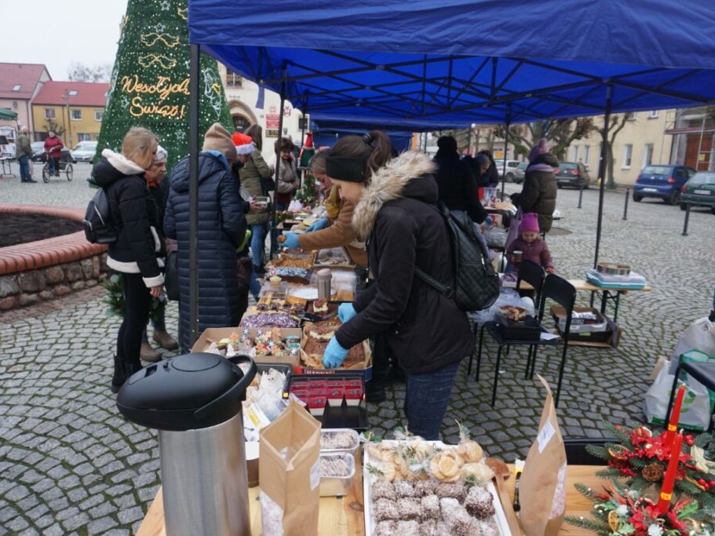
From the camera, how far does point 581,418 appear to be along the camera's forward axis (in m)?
3.73

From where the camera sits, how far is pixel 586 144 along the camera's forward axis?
36.0 meters

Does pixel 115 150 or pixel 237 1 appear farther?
pixel 115 150

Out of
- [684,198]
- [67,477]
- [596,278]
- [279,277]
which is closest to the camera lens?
[67,477]

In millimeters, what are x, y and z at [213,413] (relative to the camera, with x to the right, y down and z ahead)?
(-325, 330, 1145)

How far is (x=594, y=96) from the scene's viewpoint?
19.3 ft

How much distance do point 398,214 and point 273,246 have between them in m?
4.80

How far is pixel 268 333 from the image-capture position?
2.90 m

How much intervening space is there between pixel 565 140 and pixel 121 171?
78.7ft

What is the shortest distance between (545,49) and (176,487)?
7.36 feet

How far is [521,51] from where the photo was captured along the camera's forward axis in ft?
7.43

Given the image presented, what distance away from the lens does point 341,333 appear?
2.16 m

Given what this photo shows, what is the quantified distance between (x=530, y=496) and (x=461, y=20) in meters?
1.99

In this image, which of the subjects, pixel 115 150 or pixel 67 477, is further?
pixel 115 150

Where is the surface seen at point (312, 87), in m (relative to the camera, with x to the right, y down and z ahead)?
(-0.59, -2.39, 6.67)

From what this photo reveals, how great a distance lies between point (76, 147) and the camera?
35619 millimetres

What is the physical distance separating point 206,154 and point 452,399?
8.44ft

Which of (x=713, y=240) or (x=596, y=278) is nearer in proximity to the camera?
(x=596, y=278)

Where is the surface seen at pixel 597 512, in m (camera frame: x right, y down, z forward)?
(0.70, 0.72, 1.45)

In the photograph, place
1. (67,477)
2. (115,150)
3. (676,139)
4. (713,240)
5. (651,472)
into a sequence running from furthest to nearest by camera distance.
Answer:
(676,139) → (713,240) → (115,150) → (67,477) → (651,472)

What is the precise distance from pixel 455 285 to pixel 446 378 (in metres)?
0.44

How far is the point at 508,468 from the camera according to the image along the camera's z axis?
1750 mm

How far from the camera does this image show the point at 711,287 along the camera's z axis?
24.2ft
